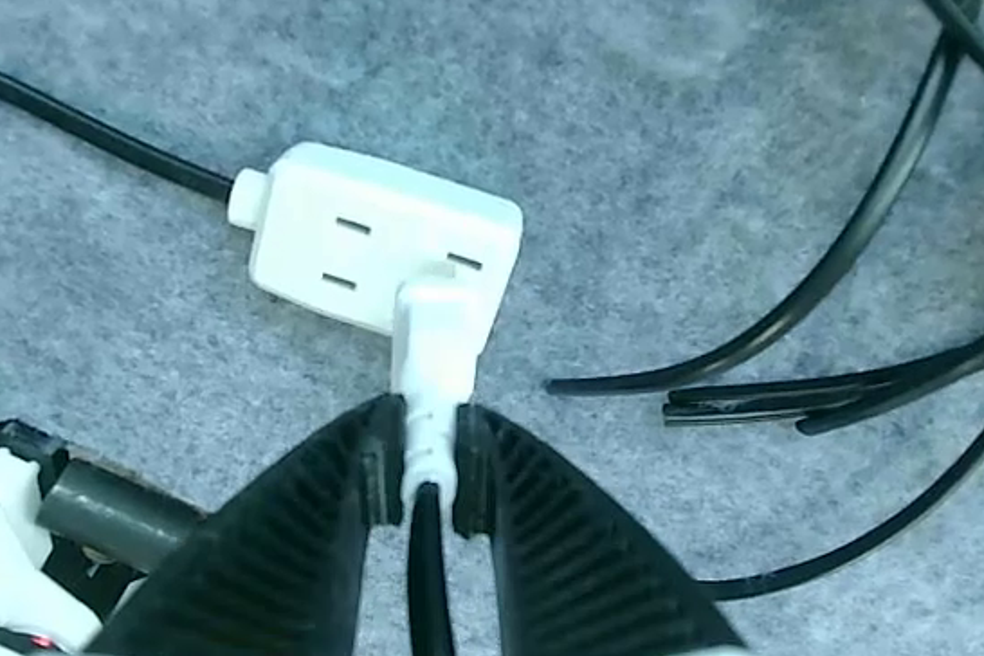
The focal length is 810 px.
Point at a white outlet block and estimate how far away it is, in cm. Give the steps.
Position in the image: (348, 224)
Edges: (231, 198), (506, 286)
Apparent size = √((506 − 231)² + (286 − 198)²) = 289 px
Actual size ≈ 5.7 cm
Depth = focal length × actual size ÷ apparent size = 810 × 5.7 ÷ 289 = 16.0 cm
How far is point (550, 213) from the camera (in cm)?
17.1
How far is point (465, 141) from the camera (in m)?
0.165
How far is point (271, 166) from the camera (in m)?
0.169
